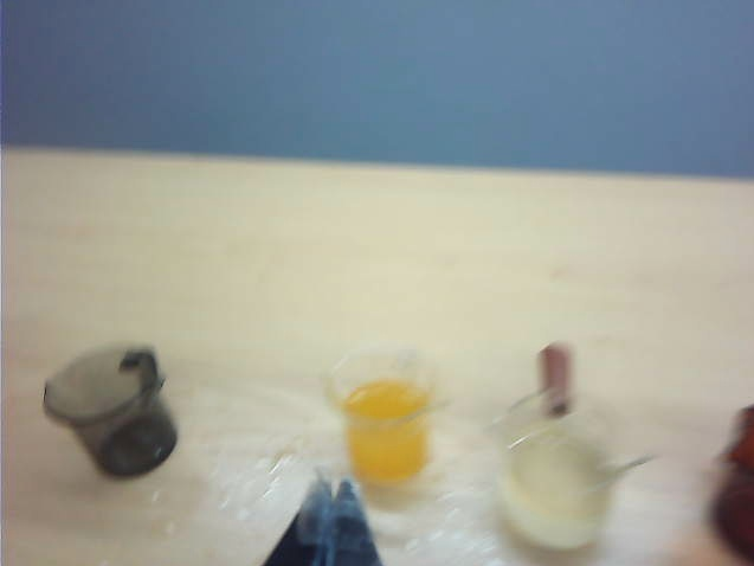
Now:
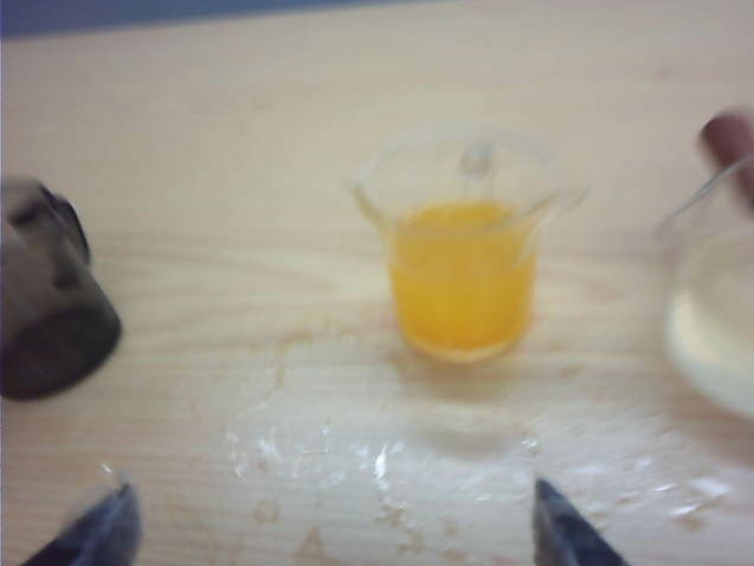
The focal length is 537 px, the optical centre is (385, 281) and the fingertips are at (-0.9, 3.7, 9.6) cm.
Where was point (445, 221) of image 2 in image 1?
[374, 406]
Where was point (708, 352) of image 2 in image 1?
[515, 498]
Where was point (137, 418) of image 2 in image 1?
[188, 498]
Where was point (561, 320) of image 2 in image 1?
[445, 460]
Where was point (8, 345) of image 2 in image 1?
[107, 440]
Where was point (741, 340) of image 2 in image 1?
[529, 496]
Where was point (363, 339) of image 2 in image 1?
[327, 459]
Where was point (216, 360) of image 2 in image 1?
[235, 463]
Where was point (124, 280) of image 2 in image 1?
[177, 397]
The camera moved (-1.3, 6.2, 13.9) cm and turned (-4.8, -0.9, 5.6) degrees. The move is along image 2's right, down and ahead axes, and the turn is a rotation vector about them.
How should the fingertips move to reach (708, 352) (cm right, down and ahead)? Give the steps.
Same point in image 1: (515, 498)
Lens distortion: small
With the camera's turn undone = (515, 498) rotated by (4.8, 0.9, -5.6) degrees = (538, 435)
Parallax in x = 538 - 708 = -170 px
Pixels from centre = 538 - 385 = 153 px
Depth = (focal length × move right - pixels from centre × move ahead) / parallax = (537 × (-1.3) - 153 × 13.9) / (-170) = (-698.1 - 2126.7) / (-170) = -2824.8 / (-170) = 16.6 cm
Right of the camera = (x - centre x) × depth / focal length = (708 - 385) × 16.6 / 537 = 10.0 cm
Down from the camera = (y - centre y) × depth / focal length = (352 - 281) × 16.6 / 537 = 2.2 cm
From the fingertips = (right, down, depth) - fingertips = (10.0, 2.2, 16.6) - (-0.9, 3.7, 9.6) = (10.9, -1.5, 7.0) cm
Between the fingers? no
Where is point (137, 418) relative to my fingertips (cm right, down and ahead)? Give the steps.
Same point in image 1: (188, 498)
Lens distortion: small
With the camera's turn undone = (188, 498) rotated by (4.8, 0.9, -5.6) degrees = (222, 463)
Parallax in x = 222 - 137 = 85 px
Pixels from centre = 222 - 385 = -163 px
Depth = (focal length × move right - pixels from centre × move ahead) / parallax = (537 × (-1.3) - (-163) × 13.9) / 85 = (-698.1 - (-2265.7)) / 85 = 1567.6 / 85 = 18.4 cm
Right of the camera = (x - centre x) × depth / focal length = (137 - 385) × 18.4 / 537 = -8.5 cm
Down from the camera = (y - centre y) × depth / focal length = (418 - 281) × 18.4 / 537 = 4.7 cm
From the fingertips = (right, down, depth) - fingertips = (-8.5, 4.7, 18.4) - (-0.9, 3.7, 9.6) = (-7.6, 1.0, 8.8) cm
Between the fingers? no
